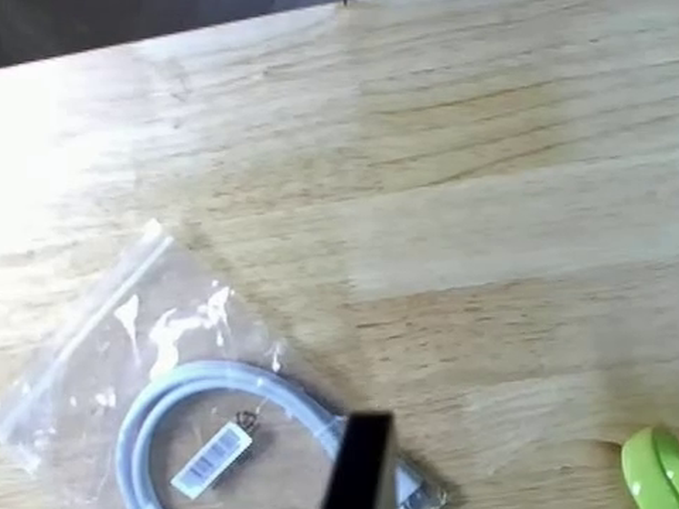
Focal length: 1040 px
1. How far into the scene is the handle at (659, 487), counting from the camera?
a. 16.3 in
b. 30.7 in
a
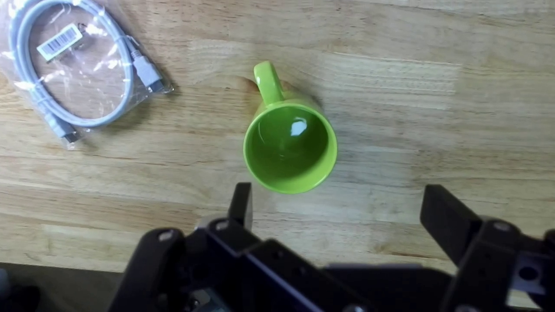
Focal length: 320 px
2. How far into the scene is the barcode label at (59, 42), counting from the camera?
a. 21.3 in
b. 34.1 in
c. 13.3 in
c
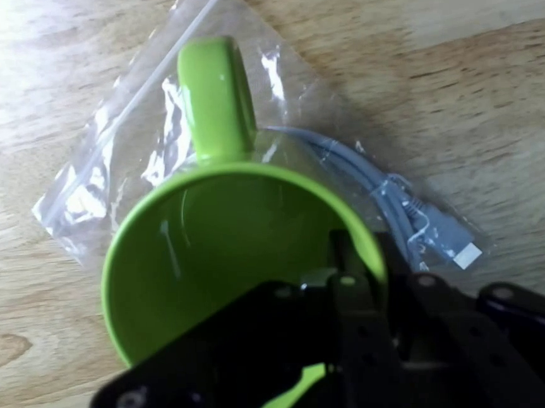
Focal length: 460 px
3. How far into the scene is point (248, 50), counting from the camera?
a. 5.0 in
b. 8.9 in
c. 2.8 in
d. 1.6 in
b
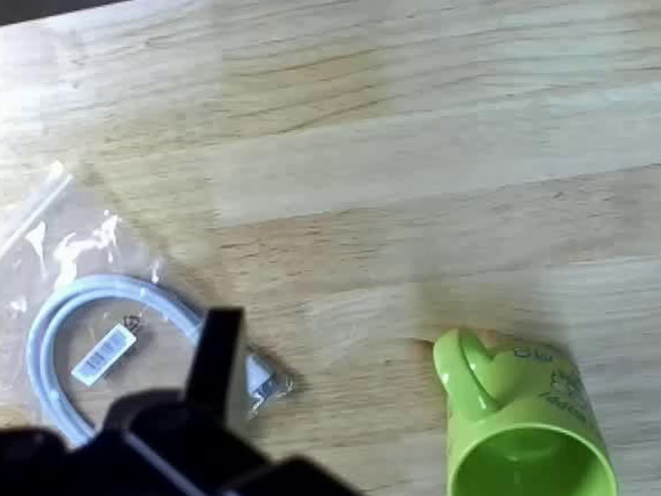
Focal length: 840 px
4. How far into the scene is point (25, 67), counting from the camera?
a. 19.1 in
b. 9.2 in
a
